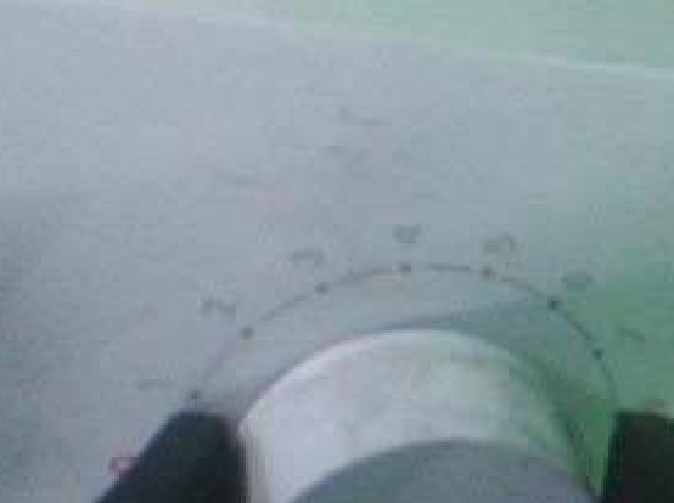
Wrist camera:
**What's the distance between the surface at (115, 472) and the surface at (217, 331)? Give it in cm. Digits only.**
1.9

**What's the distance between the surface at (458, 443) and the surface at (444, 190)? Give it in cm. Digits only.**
2.2

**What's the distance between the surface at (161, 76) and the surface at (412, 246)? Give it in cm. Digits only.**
2.7

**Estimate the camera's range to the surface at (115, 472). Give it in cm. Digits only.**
12.1

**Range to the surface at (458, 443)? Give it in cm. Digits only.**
10.4

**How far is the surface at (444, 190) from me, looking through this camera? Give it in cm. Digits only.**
10.9

